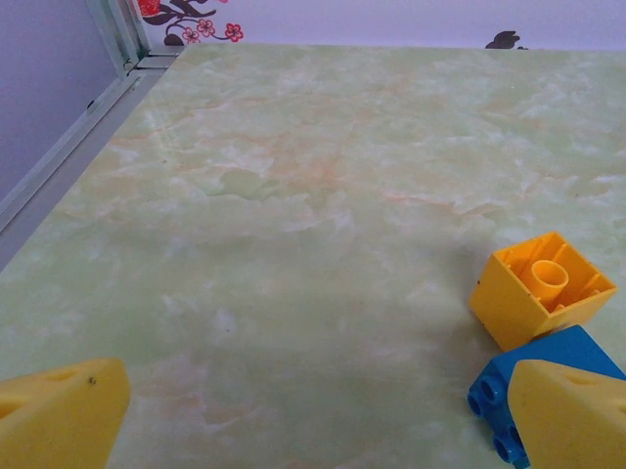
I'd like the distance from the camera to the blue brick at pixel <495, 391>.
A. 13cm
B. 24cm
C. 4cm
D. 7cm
A. 13cm
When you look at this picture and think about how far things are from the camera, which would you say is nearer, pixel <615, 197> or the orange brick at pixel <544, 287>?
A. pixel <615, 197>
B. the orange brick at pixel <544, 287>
B. the orange brick at pixel <544, 287>
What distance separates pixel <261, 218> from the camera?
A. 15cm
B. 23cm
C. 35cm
B. 23cm
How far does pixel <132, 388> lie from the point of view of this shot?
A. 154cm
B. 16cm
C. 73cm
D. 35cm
B. 16cm
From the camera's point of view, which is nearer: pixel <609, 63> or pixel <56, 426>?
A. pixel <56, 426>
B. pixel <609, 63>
A. pixel <56, 426>
